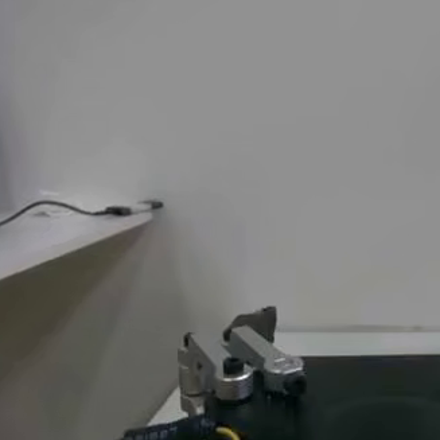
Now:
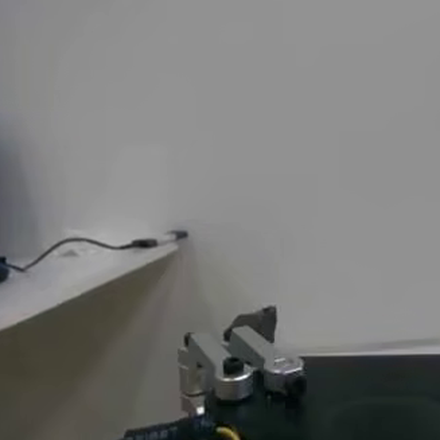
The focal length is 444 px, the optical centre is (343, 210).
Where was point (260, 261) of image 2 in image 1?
[233, 239]
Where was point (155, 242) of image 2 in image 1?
[129, 211]
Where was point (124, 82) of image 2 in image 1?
[109, 46]
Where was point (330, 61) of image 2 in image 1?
[319, 48]
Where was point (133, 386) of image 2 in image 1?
[98, 349]
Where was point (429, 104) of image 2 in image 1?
[412, 102]
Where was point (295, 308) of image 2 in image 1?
[263, 287]
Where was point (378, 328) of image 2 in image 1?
[342, 313]
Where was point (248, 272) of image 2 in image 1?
[220, 248]
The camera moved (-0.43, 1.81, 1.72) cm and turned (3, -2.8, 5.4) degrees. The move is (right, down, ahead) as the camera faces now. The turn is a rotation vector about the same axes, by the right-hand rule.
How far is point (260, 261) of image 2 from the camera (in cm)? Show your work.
Match in image 1: (233, 239)
Lens distortion: small
Corrected for the turn = (233, 239) rotated by (-3, 2.8, -5.4) degrees = (259, 271)
Parallax in y = 271 - 261 = 10 px
Pixels from centre = 271 - 210 = 61 px
Depth = (focal length * move down - pixels from centre * move ahead) / parallax = (444 * 1.81 - 61 * 1.72) / 10 = (803.64 - 104.92) / 10 = 698.72 / 10 = 69.9 cm
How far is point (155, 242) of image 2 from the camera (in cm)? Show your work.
Match in image 1: (129, 211)
Lens distortion: small
Corrected for the turn = (129, 211) rotated by (-3, 2.8, -5.4) degrees = (157, 253)
Parallax in y = 253 - 242 = 11 px
Pixels from centre = 253 - 210 = 43 px
Depth = (focal length * move down - pixels from centre * move ahead) / parallax = (444 * 1.81 - 43 * 1.72) / 11 = (803.64 - 73.96) / 11 = 729.68 / 11 = 66.3 cm
